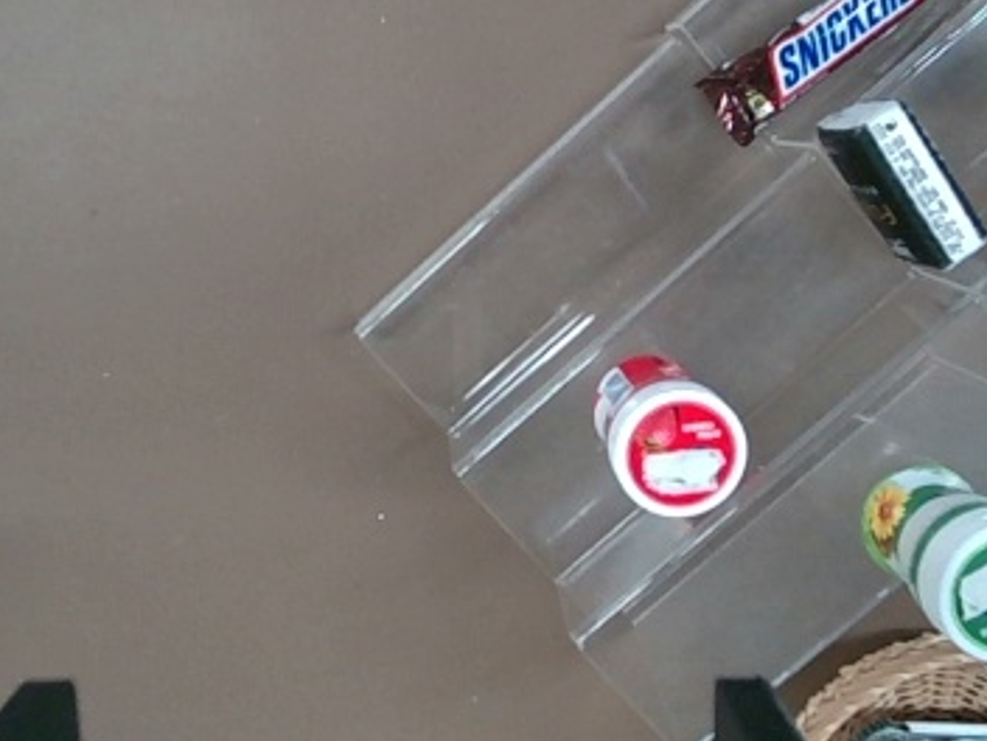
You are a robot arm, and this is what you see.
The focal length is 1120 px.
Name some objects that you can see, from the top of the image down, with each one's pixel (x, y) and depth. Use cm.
small black box: [895, 175]; 42.8 cm
white red-labeled container: [674, 444]; 40.8 cm

